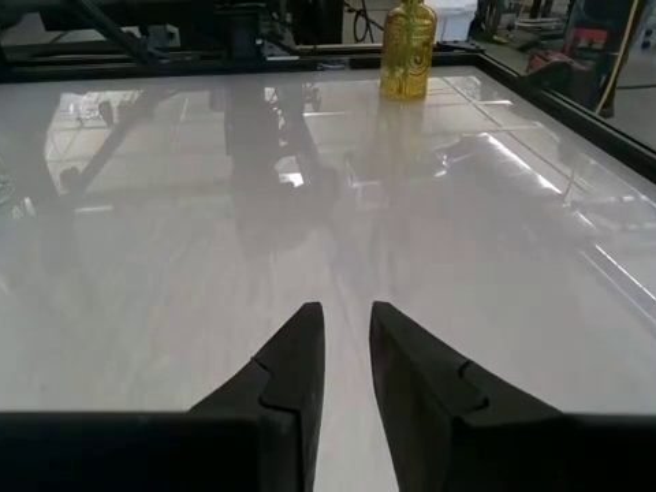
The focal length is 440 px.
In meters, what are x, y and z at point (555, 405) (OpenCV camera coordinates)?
(0.110, 0.077, 0.217)

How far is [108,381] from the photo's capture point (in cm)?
21.5

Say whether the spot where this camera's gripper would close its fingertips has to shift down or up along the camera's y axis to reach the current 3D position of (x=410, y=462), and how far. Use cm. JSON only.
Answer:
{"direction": "down", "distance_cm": 1.8}

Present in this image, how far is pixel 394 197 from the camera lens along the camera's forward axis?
36.7 centimetres

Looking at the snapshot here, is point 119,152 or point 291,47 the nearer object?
point 119,152

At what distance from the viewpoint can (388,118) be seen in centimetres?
50.9

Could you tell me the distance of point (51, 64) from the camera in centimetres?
62.6

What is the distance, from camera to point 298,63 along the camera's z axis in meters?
0.651

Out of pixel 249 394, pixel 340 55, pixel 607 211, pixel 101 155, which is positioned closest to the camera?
pixel 249 394

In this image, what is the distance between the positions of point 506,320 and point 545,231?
11.0cm

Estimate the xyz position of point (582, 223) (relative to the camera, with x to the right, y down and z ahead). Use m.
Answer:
(0.195, -0.017, 0.346)

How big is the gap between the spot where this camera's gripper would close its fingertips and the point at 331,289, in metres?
0.167

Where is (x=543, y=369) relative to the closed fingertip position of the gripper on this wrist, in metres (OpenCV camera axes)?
(0.106, 0.045, 0.124)

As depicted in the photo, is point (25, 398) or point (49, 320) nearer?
point (25, 398)

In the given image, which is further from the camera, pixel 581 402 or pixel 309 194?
pixel 309 194

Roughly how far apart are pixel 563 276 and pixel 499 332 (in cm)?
7.7

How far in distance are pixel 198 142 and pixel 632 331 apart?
0.387 m

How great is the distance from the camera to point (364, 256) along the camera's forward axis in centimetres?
30.4

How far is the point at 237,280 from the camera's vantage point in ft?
0.915

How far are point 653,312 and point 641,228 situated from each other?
9.9 cm

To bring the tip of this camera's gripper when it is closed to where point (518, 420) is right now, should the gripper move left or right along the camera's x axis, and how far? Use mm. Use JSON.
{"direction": "right", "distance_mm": 19}

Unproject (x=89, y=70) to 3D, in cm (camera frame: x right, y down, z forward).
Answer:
(-33.9, -25.0, 60.8)

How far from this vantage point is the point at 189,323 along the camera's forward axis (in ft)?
0.816

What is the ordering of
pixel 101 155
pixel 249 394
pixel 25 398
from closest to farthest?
pixel 249 394
pixel 25 398
pixel 101 155

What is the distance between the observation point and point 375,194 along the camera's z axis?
0.370m

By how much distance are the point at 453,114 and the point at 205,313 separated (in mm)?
398
